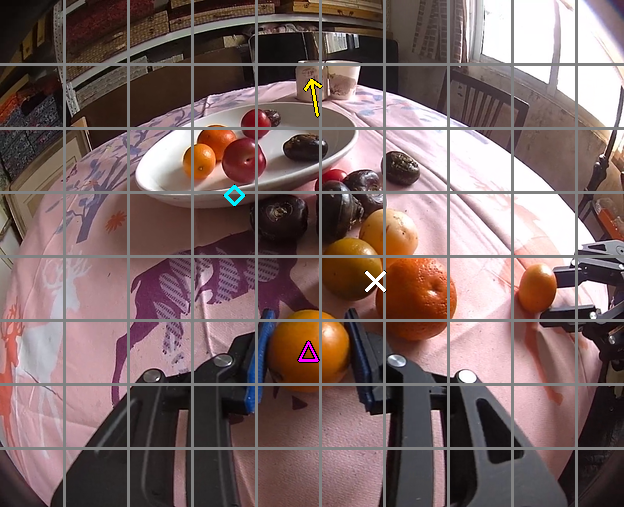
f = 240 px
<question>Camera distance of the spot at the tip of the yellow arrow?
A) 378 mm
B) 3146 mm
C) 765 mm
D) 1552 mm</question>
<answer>A</answer>
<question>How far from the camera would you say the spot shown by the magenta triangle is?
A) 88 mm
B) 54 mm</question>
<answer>A</answer>
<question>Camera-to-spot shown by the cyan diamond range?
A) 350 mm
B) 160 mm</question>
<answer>B</answer>
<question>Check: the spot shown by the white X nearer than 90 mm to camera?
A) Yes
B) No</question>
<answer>B</answer>
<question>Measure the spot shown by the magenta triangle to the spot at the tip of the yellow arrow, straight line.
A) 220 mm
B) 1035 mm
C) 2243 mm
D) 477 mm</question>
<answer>D</answer>
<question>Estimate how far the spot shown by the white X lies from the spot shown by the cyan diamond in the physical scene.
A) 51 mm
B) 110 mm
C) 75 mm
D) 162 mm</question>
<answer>B</answer>
